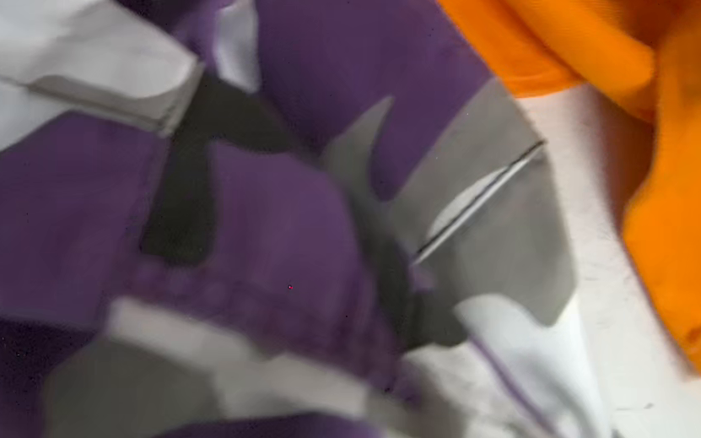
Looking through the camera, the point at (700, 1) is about 22 centimetres away.
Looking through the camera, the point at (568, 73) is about 25 centimetres away.
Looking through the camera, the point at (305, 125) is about 17 centimetres away.
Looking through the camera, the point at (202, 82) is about 14 centimetres away.
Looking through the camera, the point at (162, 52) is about 14 centimetres away.
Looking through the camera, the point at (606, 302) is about 25 centimetres away.
